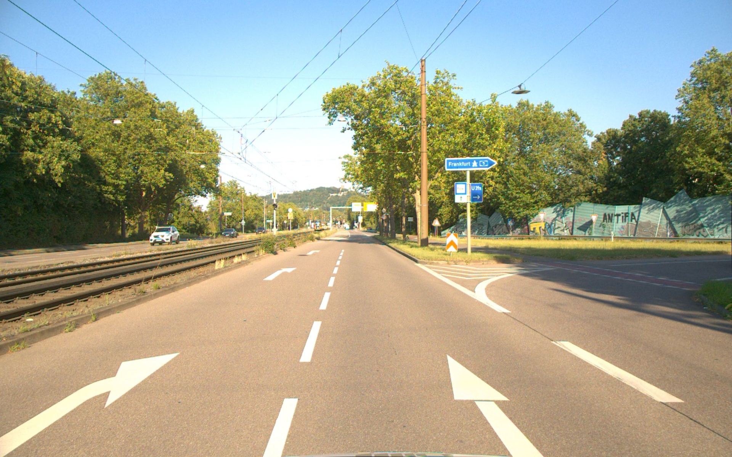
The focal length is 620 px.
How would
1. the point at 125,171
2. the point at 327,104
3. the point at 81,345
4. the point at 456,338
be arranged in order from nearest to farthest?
the point at 81,345
the point at 456,338
the point at 327,104
the point at 125,171

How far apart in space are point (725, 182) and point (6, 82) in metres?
63.4

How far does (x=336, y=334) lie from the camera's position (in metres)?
8.90

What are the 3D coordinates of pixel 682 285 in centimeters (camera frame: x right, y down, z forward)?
(989, 183, 1960)

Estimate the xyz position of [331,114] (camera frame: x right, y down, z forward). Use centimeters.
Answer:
(-319, -828, 4837)

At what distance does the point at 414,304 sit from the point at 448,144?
30270 mm

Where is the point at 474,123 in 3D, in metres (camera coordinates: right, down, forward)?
(7.28, -6.84, 43.61)

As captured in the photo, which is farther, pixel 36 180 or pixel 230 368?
pixel 36 180

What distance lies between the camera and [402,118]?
43150mm

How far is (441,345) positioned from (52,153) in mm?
51408

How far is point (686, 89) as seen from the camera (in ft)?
194

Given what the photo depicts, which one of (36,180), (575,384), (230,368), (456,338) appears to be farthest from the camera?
(36,180)

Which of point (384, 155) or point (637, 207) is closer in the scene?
point (384, 155)

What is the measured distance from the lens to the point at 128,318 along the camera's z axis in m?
10.4

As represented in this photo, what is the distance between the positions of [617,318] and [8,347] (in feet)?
31.5

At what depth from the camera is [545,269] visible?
24774 mm

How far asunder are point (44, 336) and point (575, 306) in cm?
977

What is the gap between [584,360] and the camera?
741cm

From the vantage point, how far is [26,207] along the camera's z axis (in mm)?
51001

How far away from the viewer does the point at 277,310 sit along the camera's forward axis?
1152 cm

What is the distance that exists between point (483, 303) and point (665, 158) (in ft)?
203

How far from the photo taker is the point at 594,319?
11.0m

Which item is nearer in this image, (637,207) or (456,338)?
(456,338)
